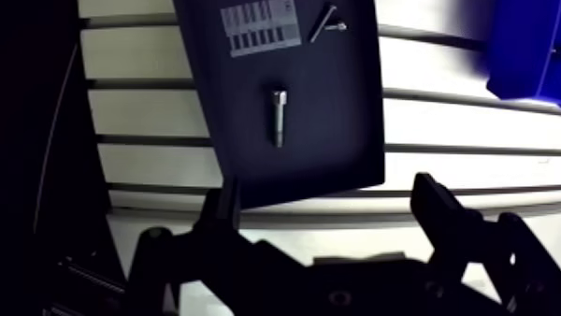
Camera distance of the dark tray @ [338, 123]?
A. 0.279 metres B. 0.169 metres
A. 0.279 metres
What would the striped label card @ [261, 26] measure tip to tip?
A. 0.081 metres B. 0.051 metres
B. 0.051 metres
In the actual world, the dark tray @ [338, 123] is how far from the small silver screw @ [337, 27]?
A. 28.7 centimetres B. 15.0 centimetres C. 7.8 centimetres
C. 7.8 centimetres
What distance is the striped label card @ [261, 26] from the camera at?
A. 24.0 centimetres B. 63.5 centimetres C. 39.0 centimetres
A. 24.0 centimetres
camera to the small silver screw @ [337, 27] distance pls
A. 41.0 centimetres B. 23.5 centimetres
B. 23.5 centimetres
